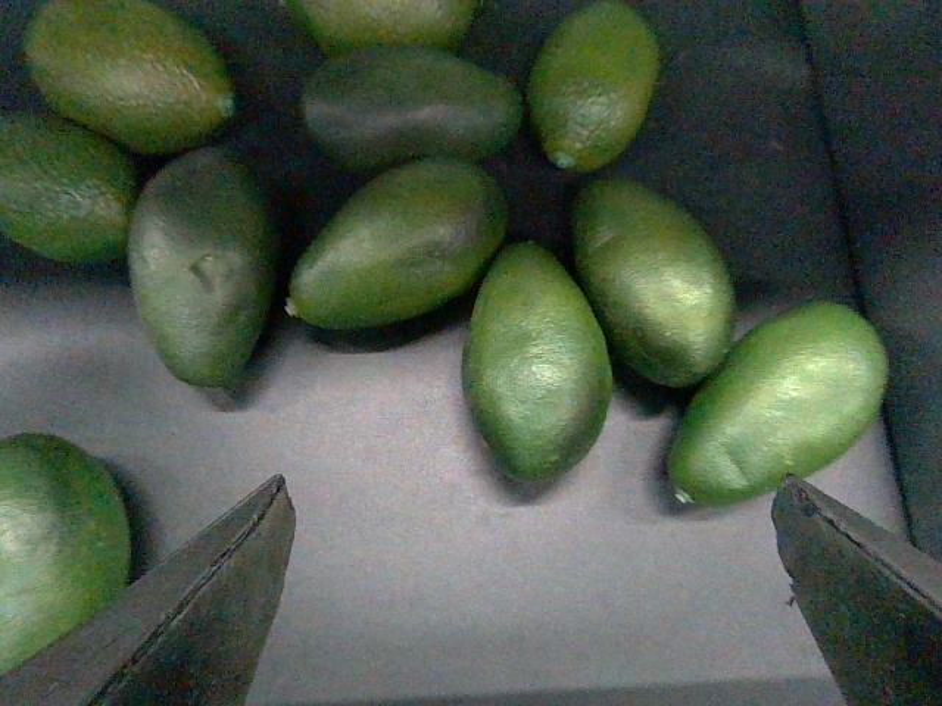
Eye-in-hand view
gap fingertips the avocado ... 10 cm
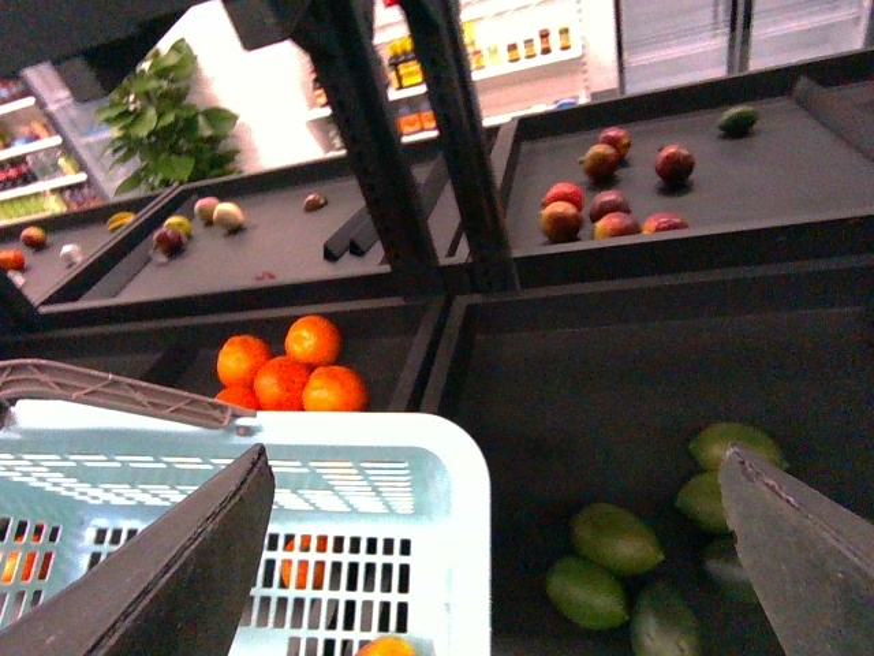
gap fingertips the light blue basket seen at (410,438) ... 18 cm
